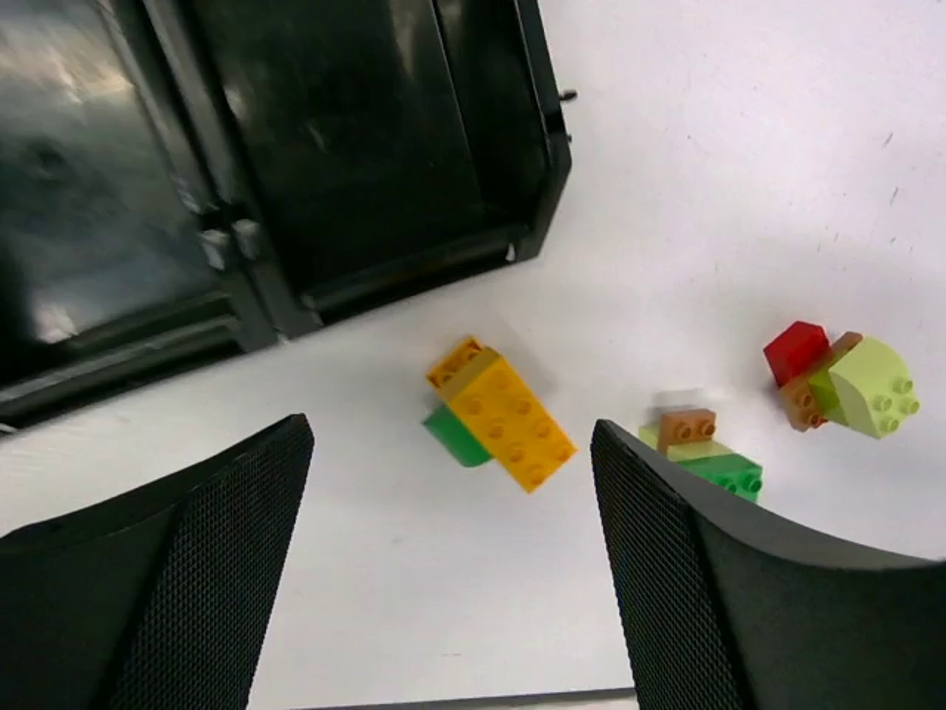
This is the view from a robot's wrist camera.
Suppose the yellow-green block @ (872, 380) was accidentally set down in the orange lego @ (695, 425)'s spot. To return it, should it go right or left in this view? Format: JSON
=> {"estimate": "right"}
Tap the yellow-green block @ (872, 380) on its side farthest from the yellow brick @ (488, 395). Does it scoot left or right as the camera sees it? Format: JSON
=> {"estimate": "left"}
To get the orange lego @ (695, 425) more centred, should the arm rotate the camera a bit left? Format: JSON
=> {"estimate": "no"}
